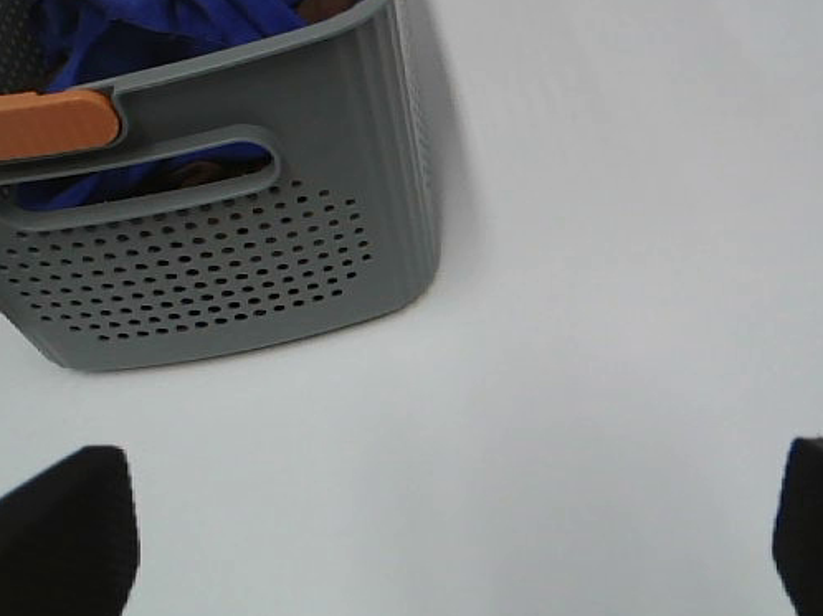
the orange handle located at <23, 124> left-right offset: 15.7 cm left
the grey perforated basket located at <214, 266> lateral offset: 11.4 cm left
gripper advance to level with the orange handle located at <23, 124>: 20.8 cm
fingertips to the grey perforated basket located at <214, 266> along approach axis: 27.5 cm
